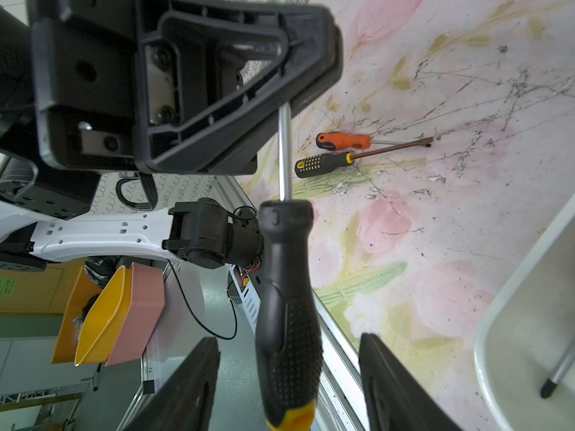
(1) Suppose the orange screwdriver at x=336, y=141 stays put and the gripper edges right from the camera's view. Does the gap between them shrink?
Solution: yes
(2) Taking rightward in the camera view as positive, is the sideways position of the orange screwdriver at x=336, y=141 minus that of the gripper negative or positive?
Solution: positive
